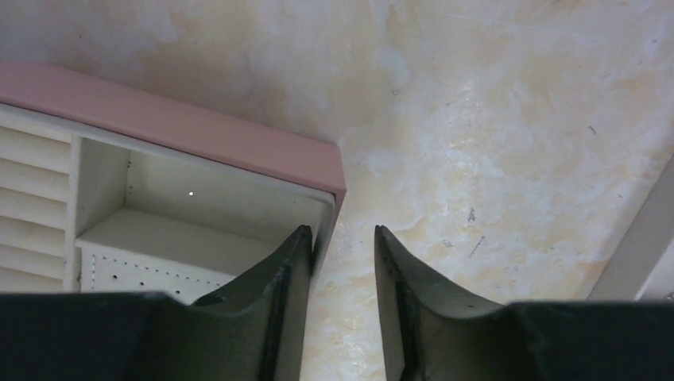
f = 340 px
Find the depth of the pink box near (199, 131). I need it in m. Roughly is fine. 0.15 m, roughly.
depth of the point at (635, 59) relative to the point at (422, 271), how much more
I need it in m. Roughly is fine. 0.11 m, approximately.
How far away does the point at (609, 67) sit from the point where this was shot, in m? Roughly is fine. It's roughly 0.20 m from the lens.
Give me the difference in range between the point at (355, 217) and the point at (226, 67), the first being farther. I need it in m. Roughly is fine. Approximately 0.04 m.
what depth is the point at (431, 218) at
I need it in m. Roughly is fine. Roughly 0.23 m from the viewpoint.
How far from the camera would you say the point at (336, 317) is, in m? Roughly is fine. Close to 0.26 m.
